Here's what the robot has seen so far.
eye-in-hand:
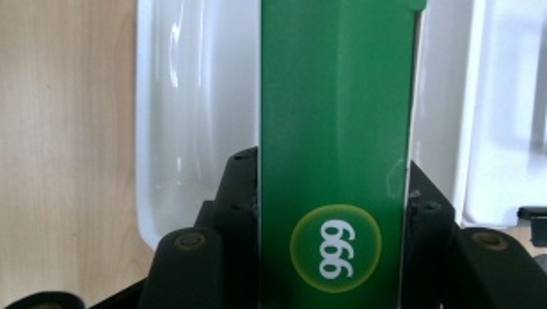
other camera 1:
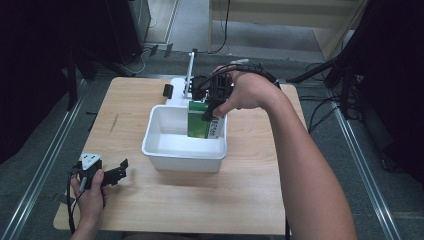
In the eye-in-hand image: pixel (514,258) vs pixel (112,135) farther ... Pixel (112,135).
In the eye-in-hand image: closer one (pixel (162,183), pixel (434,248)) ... Pixel (434,248).
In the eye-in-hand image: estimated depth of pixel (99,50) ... 312 millimetres.
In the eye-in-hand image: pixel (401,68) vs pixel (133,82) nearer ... Pixel (401,68).
